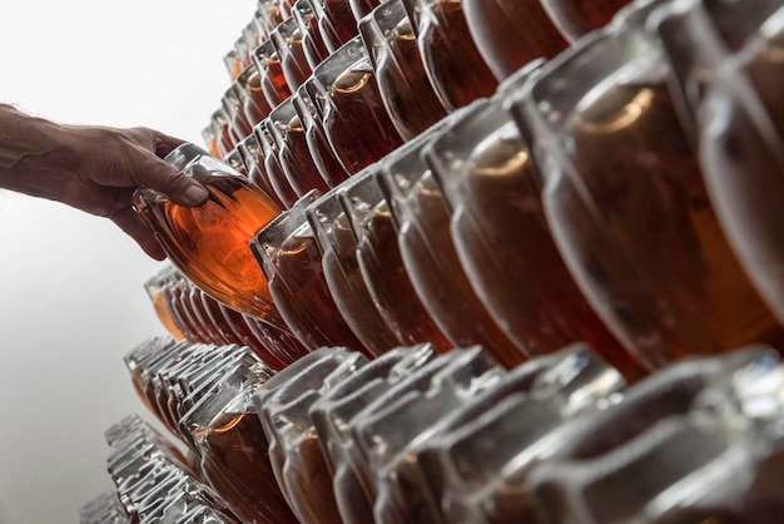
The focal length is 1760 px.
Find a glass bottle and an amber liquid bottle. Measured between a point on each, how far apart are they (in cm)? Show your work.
Glass bottle: pixel (514, 235), depth ≈ 99.6 cm
Amber liquid bottle: pixel (214, 232), depth ≈ 152.6 cm
Offset across the image ≈ 22.3 cm
Depth offset = 152.6 - 99.6 = 53.0 cm
Straight-line distance = sqrt(offset across the image^2 + depth offset^2) = sqrt(22.3^2 + 53.0^2) = 57.5 cm
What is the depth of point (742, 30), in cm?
85.4
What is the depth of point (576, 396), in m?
0.89
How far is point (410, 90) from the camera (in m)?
1.29
